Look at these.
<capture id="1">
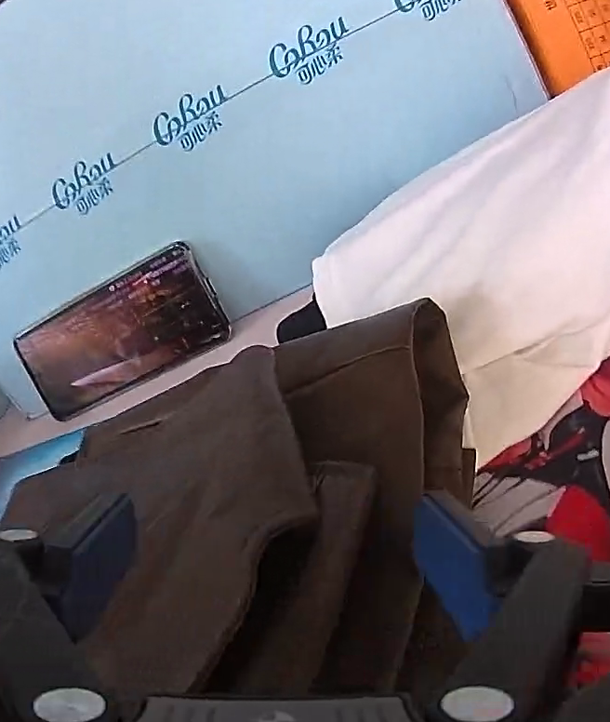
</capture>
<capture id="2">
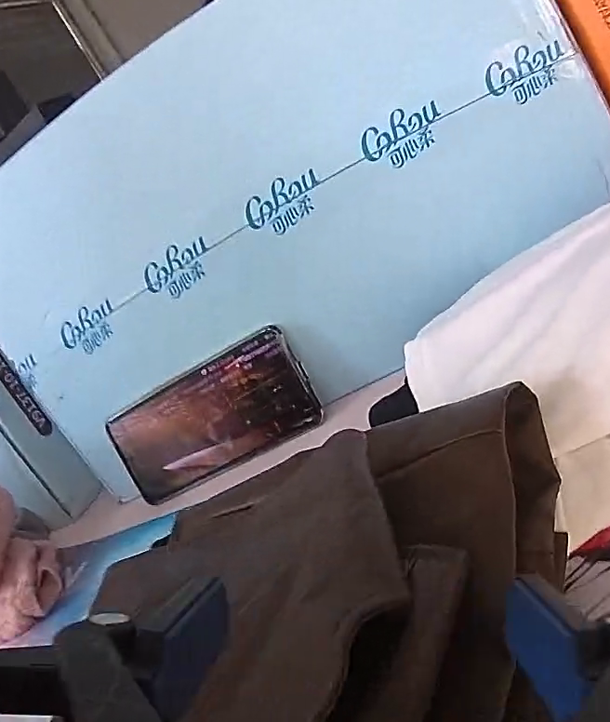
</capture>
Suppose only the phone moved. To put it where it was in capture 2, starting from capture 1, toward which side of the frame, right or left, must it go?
Right.
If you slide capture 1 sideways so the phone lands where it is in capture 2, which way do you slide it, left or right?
Right.
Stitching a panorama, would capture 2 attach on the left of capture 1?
Yes.
